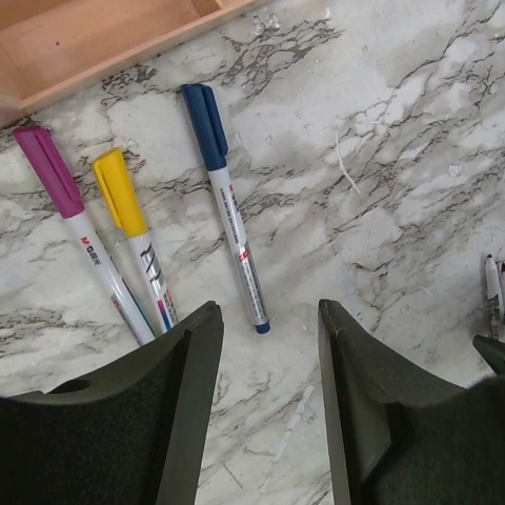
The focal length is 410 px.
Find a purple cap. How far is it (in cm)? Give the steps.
Pixel: (36, 142)
Edges: (39, 176), (63, 162)
Size in pixels = √((63 - 39)² + (176 - 162)²) = 28 px
Physical size ≈ 1.2 cm
Distance = focal length · physical size / size in pixels = 410 · 1.2 / 28 = 17.6 cm
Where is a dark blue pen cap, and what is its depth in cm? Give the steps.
Pixel: (199, 97)
Edges: (194, 84), (221, 167)
Size in pixels = √((221 - 194)² + (167 - 84)²) = 87 px
Physical size ≈ 4.0 cm
Distance = focal length · physical size / size in pixels = 410 · 4.0 / 87 = 18.9 cm
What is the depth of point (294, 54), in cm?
21.2
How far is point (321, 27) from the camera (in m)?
0.213
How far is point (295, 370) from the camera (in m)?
0.273
